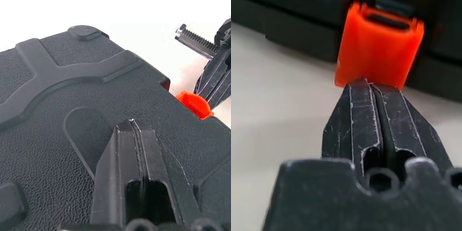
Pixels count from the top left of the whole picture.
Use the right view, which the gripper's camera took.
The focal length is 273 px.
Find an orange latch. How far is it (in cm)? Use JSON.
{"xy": [380, 50], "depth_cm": 10.0}
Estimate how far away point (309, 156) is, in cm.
11.0
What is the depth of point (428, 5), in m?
0.106
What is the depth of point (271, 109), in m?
0.122
